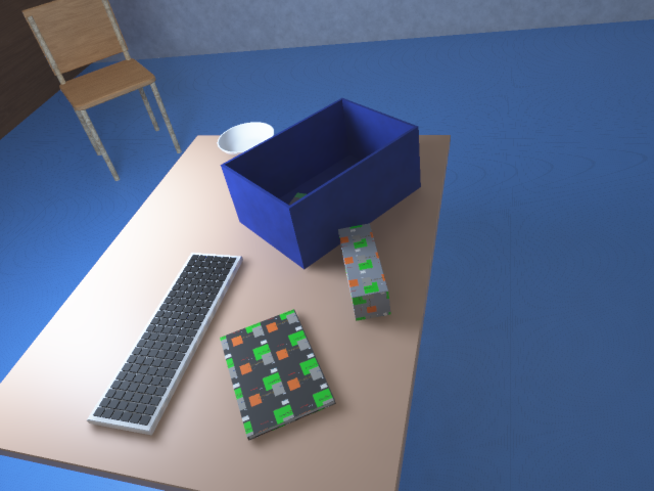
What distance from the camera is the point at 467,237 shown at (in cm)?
214.9

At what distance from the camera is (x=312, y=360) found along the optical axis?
0.944m

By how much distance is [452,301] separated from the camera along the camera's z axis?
1.912m

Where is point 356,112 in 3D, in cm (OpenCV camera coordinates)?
(7.4, -33.9, 132.7)

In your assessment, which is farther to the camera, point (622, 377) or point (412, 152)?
point (622, 377)

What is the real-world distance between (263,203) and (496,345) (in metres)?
1.031

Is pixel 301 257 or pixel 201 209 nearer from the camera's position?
pixel 301 257

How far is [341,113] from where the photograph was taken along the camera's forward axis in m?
1.364

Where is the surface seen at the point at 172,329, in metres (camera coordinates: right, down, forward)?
(-0.310, 0.169, 1.045)

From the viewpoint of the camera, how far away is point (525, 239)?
2090 mm

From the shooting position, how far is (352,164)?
141.7 cm

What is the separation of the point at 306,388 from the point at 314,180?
2.097 ft

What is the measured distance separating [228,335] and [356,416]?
0.307 metres

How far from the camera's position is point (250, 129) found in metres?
1.614

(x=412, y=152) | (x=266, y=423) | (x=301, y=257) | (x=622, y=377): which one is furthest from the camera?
(x=622, y=377)

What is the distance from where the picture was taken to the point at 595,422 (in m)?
1.499

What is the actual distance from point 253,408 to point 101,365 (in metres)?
0.349

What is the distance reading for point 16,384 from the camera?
1.024 m

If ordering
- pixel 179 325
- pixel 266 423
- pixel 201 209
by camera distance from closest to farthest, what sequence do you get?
pixel 266 423 < pixel 179 325 < pixel 201 209

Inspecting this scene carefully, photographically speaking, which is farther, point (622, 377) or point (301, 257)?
point (622, 377)

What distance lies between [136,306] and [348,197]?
519 mm

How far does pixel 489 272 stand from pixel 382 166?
1002 millimetres

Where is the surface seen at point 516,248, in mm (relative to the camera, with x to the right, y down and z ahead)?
(749, 10, 2064)
